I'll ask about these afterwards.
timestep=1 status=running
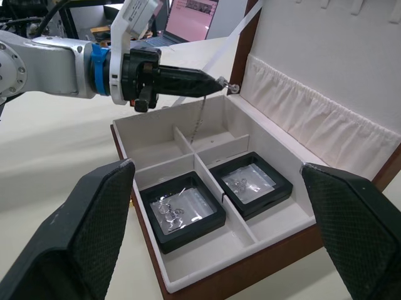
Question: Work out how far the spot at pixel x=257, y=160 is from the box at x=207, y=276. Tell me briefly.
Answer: 0.164 m or so.

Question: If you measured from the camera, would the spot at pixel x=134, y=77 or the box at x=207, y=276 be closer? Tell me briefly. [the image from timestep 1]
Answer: The box at x=207, y=276.

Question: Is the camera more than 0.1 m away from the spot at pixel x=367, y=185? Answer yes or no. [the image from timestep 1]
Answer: No.

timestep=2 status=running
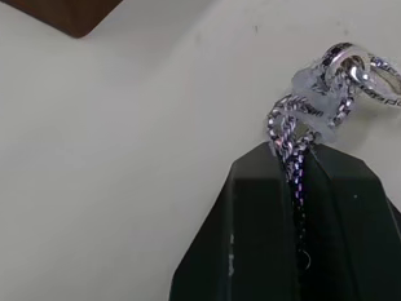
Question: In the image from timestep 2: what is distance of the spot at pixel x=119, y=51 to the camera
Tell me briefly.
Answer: Close to 0.127 m.

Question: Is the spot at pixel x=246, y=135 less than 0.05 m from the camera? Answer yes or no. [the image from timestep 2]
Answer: No.

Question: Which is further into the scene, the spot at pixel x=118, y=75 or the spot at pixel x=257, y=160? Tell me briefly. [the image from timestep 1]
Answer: The farther one is the spot at pixel x=257, y=160.

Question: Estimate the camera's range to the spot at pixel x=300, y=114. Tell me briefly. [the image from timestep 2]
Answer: The camera is 0.103 m from the spot at pixel x=300, y=114.

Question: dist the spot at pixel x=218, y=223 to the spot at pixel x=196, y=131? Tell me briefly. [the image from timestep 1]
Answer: Close to 0.155 m.

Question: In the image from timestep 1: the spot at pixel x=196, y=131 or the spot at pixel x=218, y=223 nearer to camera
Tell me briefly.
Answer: the spot at pixel x=218, y=223

